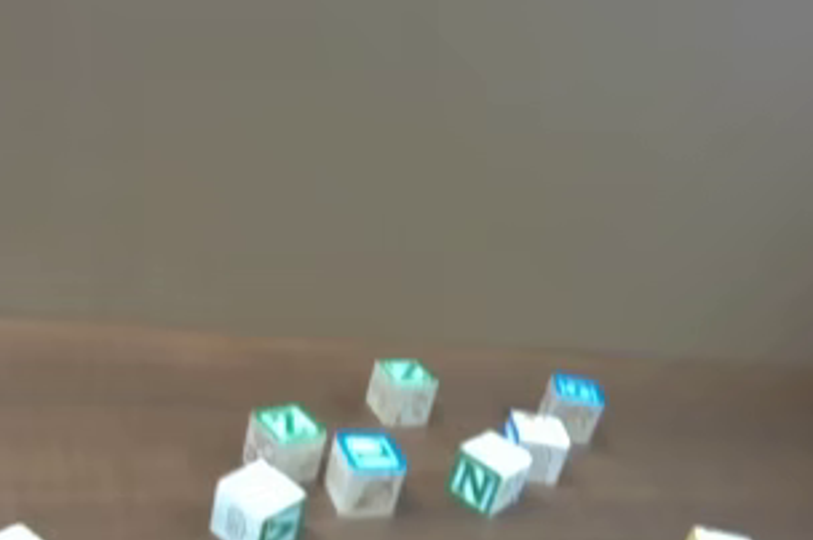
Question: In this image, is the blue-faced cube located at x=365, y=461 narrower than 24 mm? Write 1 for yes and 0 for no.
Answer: 0

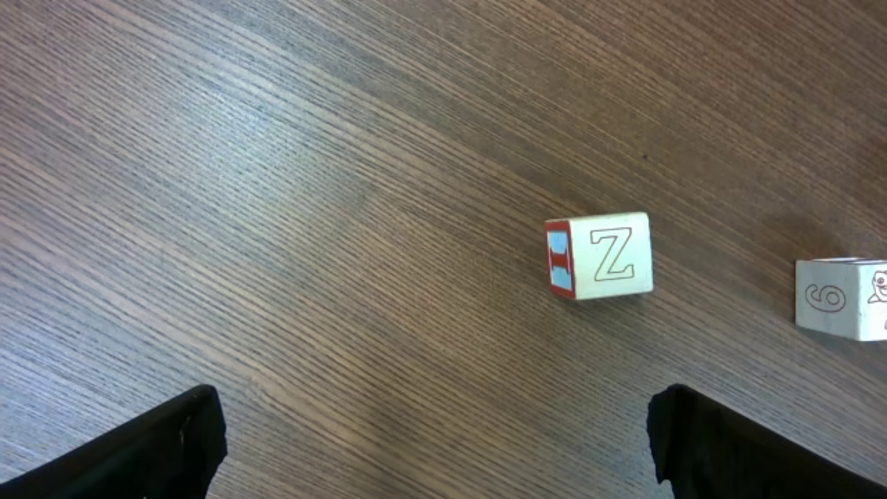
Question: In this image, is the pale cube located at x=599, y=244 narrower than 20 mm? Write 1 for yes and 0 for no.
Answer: 0

